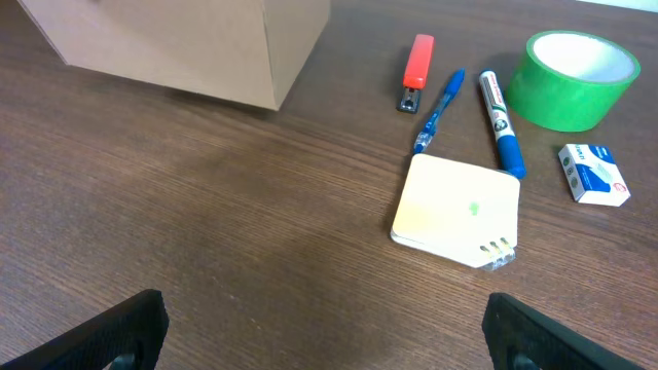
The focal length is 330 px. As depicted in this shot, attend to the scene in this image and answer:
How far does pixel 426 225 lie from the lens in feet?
0.743

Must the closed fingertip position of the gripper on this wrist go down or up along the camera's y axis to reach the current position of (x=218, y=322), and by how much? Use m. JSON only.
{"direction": "down", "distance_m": 0.049}

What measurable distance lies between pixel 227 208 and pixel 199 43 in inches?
4.60

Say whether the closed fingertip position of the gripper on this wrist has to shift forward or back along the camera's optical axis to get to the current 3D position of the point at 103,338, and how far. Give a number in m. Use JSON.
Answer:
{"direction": "back", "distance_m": 0.026}

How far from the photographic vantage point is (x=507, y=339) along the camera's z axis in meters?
0.083

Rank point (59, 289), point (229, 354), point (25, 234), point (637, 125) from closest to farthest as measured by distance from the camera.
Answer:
point (229, 354) → point (59, 289) → point (25, 234) → point (637, 125)

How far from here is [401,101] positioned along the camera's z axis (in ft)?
1.040

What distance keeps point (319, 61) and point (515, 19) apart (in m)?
0.279

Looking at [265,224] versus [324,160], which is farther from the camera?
[324,160]

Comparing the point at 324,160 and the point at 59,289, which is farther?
the point at 324,160

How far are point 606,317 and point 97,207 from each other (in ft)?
1.164

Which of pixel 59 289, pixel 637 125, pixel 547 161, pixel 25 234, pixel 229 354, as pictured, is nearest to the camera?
pixel 229 354

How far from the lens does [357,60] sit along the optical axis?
0.377m

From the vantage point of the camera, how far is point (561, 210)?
9.82 inches

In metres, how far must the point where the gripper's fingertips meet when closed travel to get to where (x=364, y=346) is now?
0.116

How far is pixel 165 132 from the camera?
0.304 metres

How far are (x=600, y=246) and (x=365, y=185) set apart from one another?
170mm

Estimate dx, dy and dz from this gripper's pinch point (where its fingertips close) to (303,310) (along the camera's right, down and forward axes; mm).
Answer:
(-13, 43, 110)

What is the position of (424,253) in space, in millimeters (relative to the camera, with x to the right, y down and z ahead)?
(67, 48, 228)

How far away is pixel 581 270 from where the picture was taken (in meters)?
0.220

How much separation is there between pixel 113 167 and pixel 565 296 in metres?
0.348

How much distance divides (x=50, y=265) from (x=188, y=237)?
0.297 feet

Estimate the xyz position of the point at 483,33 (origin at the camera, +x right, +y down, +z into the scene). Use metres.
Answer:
(0.198, -0.189, 0.415)

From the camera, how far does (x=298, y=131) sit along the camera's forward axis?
0.999 feet

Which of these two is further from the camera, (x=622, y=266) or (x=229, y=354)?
(x=622, y=266)

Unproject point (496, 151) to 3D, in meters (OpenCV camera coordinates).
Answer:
(0.147, -0.028, 0.288)

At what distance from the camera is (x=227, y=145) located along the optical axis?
0.293m
